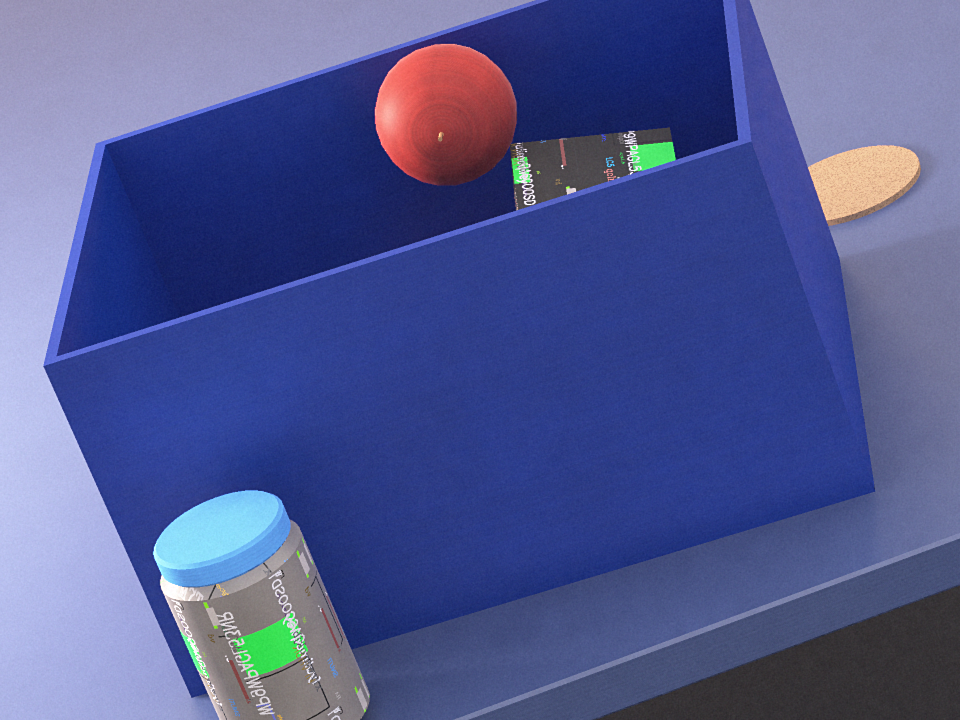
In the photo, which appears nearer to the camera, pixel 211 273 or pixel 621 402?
pixel 621 402

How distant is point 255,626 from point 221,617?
1.9 cm

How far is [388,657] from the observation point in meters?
2.30

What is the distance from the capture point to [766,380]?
224.4 cm

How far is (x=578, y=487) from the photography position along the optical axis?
227.5 centimetres

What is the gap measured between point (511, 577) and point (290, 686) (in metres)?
0.16

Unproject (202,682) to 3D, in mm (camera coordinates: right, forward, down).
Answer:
(-155, 2333, 180)

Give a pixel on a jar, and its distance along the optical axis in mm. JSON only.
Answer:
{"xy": [257, 613], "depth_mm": 2187}

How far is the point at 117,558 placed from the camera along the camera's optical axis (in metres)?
2.52

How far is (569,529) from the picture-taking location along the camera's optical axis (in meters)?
2.29

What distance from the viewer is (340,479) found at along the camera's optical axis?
7.462ft

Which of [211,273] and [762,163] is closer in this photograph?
[762,163]

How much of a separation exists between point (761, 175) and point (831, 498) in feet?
0.65

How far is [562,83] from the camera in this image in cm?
248.6

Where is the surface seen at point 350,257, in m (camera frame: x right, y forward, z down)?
(-0.079, 2.538, -0.062)

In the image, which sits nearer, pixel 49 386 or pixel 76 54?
pixel 49 386

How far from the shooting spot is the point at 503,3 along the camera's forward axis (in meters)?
3.12

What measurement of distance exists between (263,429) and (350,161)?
297 millimetres
